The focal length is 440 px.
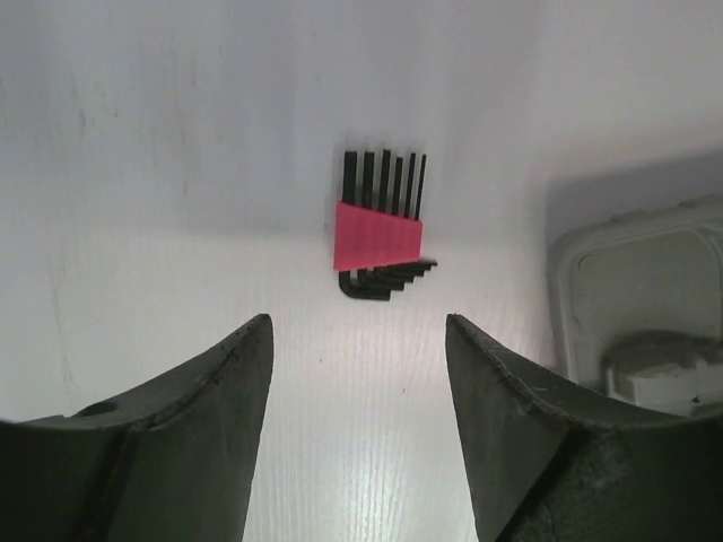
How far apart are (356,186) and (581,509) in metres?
0.137

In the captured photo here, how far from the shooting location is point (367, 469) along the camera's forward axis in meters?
0.221

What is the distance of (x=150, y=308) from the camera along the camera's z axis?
0.199 m

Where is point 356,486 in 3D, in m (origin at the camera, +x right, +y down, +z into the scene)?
(-0.004, 0.110, 0.225)

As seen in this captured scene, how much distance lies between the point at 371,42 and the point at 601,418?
147 mm

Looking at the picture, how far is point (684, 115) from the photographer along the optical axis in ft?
0.535

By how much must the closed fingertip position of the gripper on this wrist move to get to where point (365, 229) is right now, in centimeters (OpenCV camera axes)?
(0.2, -3.6, 2.9)

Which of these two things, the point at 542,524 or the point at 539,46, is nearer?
the point at 542,524

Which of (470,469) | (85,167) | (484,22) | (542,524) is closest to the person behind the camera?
(542,524)

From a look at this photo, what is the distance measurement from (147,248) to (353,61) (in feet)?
0.381

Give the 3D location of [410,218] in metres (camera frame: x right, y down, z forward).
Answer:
(0.019, -0.022, 0.179)

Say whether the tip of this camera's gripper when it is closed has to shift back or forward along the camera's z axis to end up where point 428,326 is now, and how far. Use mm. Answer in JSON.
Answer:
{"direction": "forward", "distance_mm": 45}

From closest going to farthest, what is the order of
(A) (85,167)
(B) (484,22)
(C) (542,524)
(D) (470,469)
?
(C) (542,524) → (D) (470,469) → (B) (484,22) → (A) (85,167)

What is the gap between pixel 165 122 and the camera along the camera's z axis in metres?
0.173

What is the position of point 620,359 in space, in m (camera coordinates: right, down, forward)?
(0.109, 0.037, 0.185)

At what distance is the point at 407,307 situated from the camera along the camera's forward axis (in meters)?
0.192

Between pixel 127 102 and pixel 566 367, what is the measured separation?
0.209 m

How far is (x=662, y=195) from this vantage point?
17.2 centimetres

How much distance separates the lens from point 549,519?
7.2 centimetres

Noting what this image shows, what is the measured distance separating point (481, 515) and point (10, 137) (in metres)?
0.219

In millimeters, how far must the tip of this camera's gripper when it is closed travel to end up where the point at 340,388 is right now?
69

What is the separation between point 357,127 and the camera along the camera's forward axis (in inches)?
6.69

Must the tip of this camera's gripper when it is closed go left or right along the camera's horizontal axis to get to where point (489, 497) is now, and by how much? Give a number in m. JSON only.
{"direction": "right", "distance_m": 0.031}

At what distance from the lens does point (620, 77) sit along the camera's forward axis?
0.160 metres

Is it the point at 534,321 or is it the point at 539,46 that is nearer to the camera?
the point at 539,46

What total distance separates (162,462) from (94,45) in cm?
16.7

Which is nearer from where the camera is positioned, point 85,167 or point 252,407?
point 252,407
